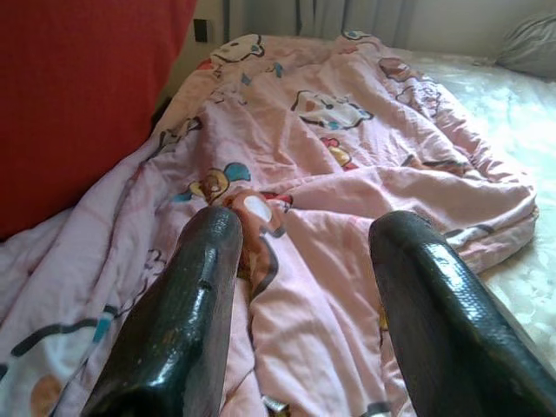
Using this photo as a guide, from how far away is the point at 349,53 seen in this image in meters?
1.023

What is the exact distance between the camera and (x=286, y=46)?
108.6 centimetres

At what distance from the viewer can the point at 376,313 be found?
1.328 ft

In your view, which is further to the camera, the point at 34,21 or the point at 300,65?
the point at 300,65

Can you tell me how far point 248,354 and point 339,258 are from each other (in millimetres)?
172

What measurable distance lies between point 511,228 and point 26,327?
0.636 metres

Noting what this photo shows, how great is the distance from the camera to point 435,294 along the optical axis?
0.211 feet

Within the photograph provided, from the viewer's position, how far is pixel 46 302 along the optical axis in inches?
13.44

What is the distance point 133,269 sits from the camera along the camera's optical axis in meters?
0.426

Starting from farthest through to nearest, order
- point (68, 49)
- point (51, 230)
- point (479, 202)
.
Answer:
point (479, 202) > point (51, 230) > point (68, 49)

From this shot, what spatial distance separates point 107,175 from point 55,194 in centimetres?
9.6

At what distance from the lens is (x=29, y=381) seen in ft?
0.991

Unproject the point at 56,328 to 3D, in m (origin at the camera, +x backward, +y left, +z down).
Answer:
(-0.332, 0.212, 0.115)

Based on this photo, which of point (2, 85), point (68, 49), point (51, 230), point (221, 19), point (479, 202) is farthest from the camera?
point (221, 19)

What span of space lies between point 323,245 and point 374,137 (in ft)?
1.330

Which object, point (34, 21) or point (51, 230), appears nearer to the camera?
point (34, 21)

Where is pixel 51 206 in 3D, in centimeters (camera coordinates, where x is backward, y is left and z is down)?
(-44.0, 28.7, -0.3)

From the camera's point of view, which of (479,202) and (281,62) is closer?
(479,202)

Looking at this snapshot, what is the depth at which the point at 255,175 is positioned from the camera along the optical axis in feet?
1.934

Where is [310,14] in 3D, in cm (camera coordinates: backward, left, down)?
(-129.1, -11.8, -72.1)

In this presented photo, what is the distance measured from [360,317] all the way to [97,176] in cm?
41.6

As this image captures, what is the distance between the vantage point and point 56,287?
1.171 ft

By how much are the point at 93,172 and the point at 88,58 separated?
0.592 ft
